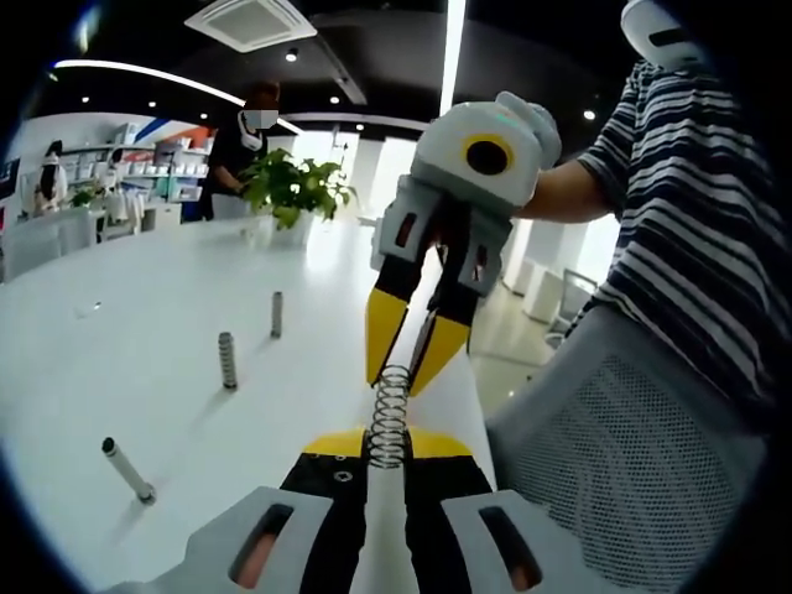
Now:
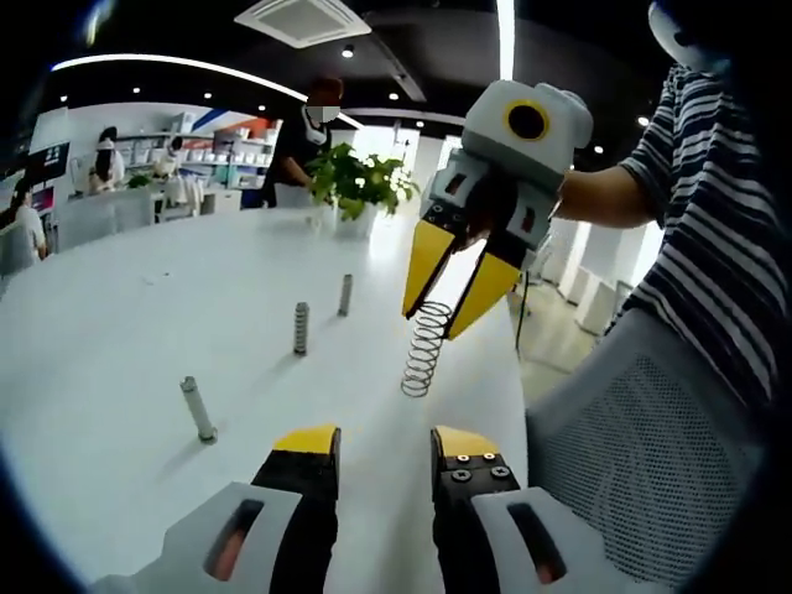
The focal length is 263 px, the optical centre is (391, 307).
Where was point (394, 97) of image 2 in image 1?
[335, 100]
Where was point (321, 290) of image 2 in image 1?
[253, 308]
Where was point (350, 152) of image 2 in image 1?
[286, 158]
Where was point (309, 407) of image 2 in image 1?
[248, 449]
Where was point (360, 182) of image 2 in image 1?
[295, 188]
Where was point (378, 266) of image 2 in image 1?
[316, 275]
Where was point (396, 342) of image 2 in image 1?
[338, 360]
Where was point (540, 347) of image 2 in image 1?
[488, 341]
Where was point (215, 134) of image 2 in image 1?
[157, 145]
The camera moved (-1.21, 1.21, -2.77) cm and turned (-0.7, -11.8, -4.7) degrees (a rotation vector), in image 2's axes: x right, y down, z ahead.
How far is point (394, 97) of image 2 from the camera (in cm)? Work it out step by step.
Match in image 1: (335, 100)
Lens distortion: too large to triangulate
Estimated depth ≈ 383.7 cm
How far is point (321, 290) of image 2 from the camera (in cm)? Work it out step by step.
Match in image 1: (253, 308)
Lens distortion: too large to triangulate
Estimated depth ≈ 42.6 cm
